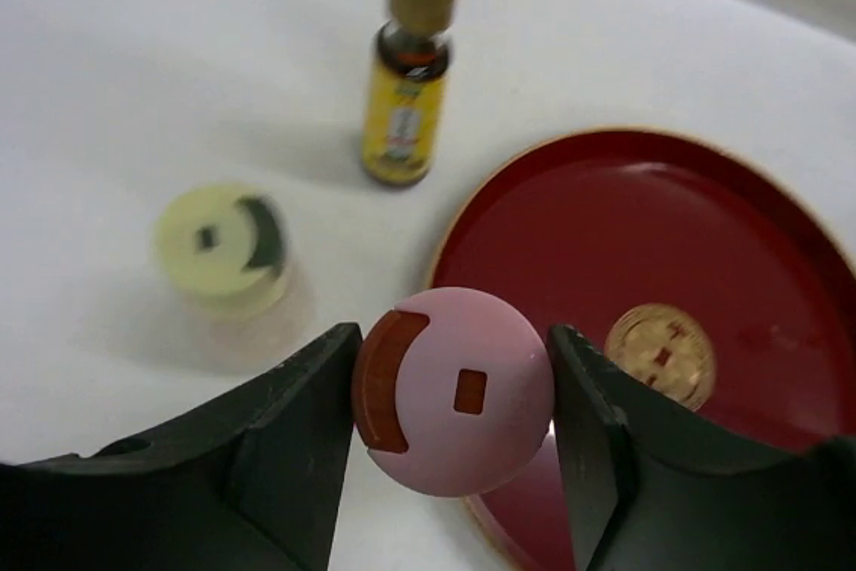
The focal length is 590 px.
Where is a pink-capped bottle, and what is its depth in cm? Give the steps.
Location: (480, 431)
Endpoints: (452, 287), (452, 496)
Size in pixels = 496 − 287 = 209 px
Real size ≈ 4.7 cm
Depth = focal length × real size ÷ size in pixels = 590 × 4.7 ÷ 209 = 13.3 cm
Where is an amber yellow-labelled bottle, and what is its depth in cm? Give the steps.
Location: (409, 83)
Endpoints: (375, 58), (447, 68)
Size in pixels = √((447 − 375)² + (68 − 58)²) = 73 px
Real size ≈ 3.3 cm
Depth = focal length × real size ÷ size in pixels = 590 × 3.3 ÷ 73 = 26.7 cm
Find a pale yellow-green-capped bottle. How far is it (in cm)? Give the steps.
Location: (228, 243)
Endpoints: (184, 301), (287, 250)
Size in pixels = √((287 − 184)² + (301 − 250)²) = 115 px
Real size ≈ 4.3 cm
Depth = focal length × real size ÷ size in pixels = 590 × 4.3 ÷ 115 = 22.1 cm
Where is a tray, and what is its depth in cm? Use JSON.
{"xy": [680, 242], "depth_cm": 38.9}
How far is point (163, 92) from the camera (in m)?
0.352
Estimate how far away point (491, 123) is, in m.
0.394
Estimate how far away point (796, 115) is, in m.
0.459
